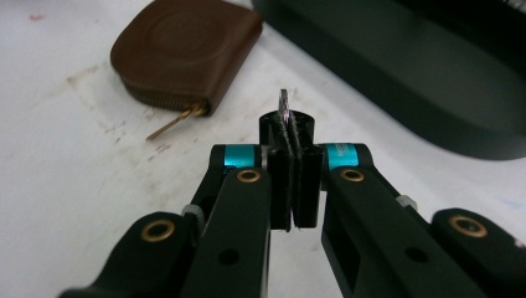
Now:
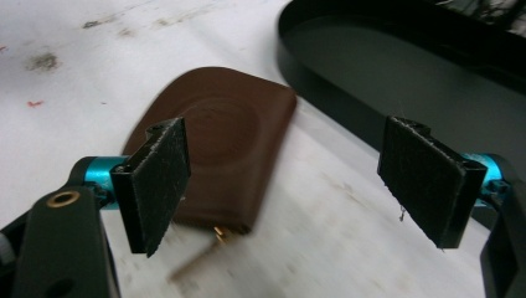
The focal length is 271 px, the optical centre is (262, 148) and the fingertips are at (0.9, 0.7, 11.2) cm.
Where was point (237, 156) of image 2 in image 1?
[204, 54]
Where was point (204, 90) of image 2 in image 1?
[181, 6]
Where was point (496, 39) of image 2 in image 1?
out of view
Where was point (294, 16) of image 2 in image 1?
out of view
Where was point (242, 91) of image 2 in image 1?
[213, 10]
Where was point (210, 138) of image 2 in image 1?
[183, 40]
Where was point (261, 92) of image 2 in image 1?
[228, 12]
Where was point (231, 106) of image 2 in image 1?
[202, 20]
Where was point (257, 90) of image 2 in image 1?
[226, 10]
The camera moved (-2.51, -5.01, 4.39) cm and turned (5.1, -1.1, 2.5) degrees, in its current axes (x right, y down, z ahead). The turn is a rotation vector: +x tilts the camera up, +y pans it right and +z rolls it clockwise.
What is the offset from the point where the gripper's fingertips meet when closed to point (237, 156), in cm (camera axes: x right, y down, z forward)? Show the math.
Match in image 1: (204, 54)
Lens distortion: small
Without the rotation = (204, 54) rotated by (-5.1, 1.1, -2.5) degrees = (207, 83)
Disparity in y = 83 - 156 = -73 px
Pixels from centre = 83 - 148 = -65 px
Depth = (focal length * move down - pixels from centre * move ahead) / disparity = (271 * (-5.01) - (-65) * 4.39) / (-73) = (-1357.71 - (-285.35)) / (-73) = -1072.36 / (-73) = 14.7 cm
Right of the camera = (x - centre x) * depth / focal length = (237 - 262) * 14.7 / 271 = -1.4 cm
Down from the camera = (y - centre y) * depth / focal length = (156 - 148) * 14.7 / 271 = 0.4 cm
Offset = (right, down, depth) - fingertips = (-1.4, 0.4, 14.7) - (0.9, 0.7, 11.2) = (-2.3, -0.3, 3.5) cm
Between the fingers? no
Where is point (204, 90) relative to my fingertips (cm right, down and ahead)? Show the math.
Match in image 1: (181, 6)
Lens distortion: small
Without the rotation = (181, 6) rotated by (-5.1, 1.1, -2.5) degrees = (184, 39)
Disparity in y = 39 - 90 = -51 px
Pixels from centre = 39 - 148 = -109 px
Depth = (focal length * move down - pixels from centre * move ahead) / disparity = (271 * (-5.01) - (-109) * 4.39) / (-51) = (-1357.71 - (-478.51)) / (-51) = -879.2 / (-51) = 17.2 cm
Right of the camera = (x - centre x) * depth / focal length = (204 - 262) * 17.2 / 271 = -3.7 cm
Down from the camera = (y - centre y) * depth / focal length = (90 - 148) * 17.2 / 271 = -3.7 cm
Offset = (right, down, depth) - fingertips = (-3.7, -3.7, 17.2) - (0.9, 0.7, 11.2) = (-4.6, -4.4, 6.0) cm
Between the fingers? no
